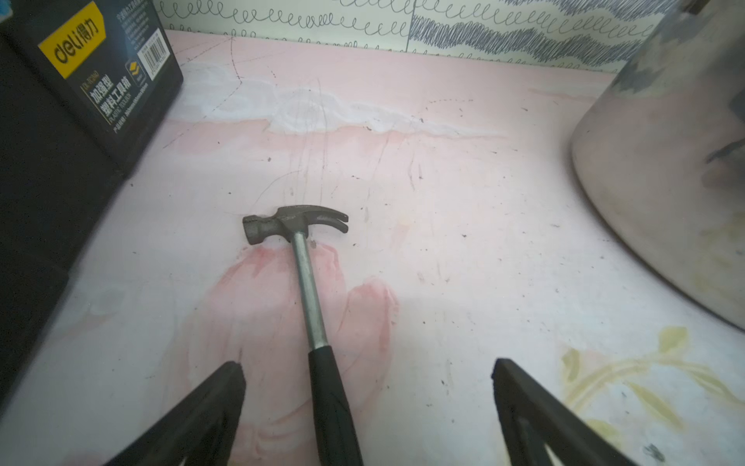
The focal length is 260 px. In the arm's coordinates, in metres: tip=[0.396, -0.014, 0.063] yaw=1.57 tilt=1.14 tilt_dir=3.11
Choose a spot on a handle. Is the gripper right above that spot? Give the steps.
Handle: pixel (335, 432)
Where the gripper would land: (362, 394)
Offset right in the image ≈ -0.012 m
Offset up in the image ≈ -0.015 m
Image right, in the arm's axes = (cos(yaw), sin(yaw)) = (cos(1.57), sin(1.57)) = (0.001, 1.000)
Image up, in the arm's axes = (-sin(yaw), cos(yaw)) = (-1.000, 0.001)
Move = offset right * image right + offset up * image up = -0.012 * (0.001, 1.000) + (-0.015) * (-1.000, 0.001) = (0.015, -0.012) m
Target = tip + move = (0.396, -0.014) + (0.015, -0.012) = (0.411, -0.026) m
Distance to move = sqrt(0.015^2 + (-0.012)^2) = 0.019 m
Lined up (within 0.02 m)? 0.019 < 0.02, so yes
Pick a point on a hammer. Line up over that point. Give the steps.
Hammer: pixel (288, 224)
Where the gripper would land: (362, 394)
Offset right in the image ≈ -0.049 m
Offset up in the image ≈ 0.084 m
Image right, in the arm's axes = (cos(yaw), sin(yaw)) = (cos(1.57), sin(1.57)) = (0.001, 1.000)
Image up, in the arm's axes = (-sin(yaw), cos(yaw)) = (-1.000, 0.001)
Move = offset right * image right + offset up * image up = -0.049 * (0.001, 1.000) + 0.084 * (-1.000, 0.001) = (-0.084, -0.049) m
Target = tip + move = (0.396, -0.014) + (-0.084, -0.049) = (0.312, -0.063) m
Distance to move = sqrt((-0.084)^2 + (-0.049)^2) = 0.097 m
Lined up to begin with (within 0.02 m)? 0.097 >= 0.02, so no
